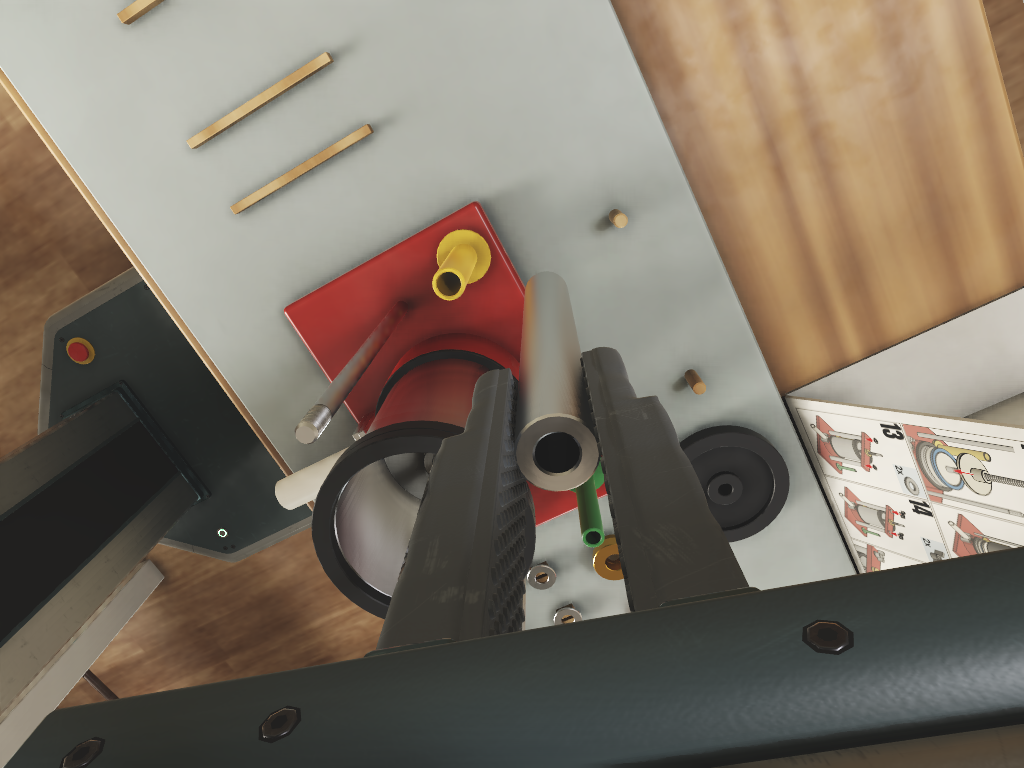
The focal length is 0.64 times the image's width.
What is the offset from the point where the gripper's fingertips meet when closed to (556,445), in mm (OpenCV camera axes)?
(-1, 14, -23)

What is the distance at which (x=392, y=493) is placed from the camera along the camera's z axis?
17.27 inches

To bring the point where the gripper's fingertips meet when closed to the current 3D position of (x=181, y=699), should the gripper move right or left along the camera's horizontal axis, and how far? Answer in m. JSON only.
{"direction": "left", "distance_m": 0.053}

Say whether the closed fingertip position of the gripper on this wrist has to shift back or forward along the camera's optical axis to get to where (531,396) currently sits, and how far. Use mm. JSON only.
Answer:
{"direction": "back", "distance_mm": 27}

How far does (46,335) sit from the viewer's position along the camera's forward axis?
1.12m

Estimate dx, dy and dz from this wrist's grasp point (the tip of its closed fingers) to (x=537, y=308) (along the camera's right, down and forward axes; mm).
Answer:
(-3, -34, 59)

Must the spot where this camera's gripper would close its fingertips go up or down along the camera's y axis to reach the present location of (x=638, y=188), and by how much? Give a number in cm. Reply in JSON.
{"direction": "up", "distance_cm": 14.1}

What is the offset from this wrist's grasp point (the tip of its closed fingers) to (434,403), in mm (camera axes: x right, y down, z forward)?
(-56, 8, 165)

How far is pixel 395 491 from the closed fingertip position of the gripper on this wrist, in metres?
0.26

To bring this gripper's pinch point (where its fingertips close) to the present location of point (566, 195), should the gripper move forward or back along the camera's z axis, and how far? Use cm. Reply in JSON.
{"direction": "forward", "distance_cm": 26.2}

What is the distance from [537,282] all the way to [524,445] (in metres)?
0.16

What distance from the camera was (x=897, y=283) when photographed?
0.50 meters

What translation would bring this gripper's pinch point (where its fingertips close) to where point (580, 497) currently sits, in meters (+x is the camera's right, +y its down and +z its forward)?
(0.036, 0.078, 0.267)

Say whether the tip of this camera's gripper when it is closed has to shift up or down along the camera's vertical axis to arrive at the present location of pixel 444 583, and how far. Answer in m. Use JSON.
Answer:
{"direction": "down", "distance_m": 0.029}

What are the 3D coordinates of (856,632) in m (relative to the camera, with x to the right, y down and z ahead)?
(0.034, 0.025, 0.066)

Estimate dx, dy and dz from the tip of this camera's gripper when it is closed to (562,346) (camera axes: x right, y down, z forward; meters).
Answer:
(0.003, -0.016, 0.009)

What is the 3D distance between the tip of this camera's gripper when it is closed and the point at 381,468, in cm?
25.9

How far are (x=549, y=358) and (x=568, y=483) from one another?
4.8cm

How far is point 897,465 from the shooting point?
467 millimetres
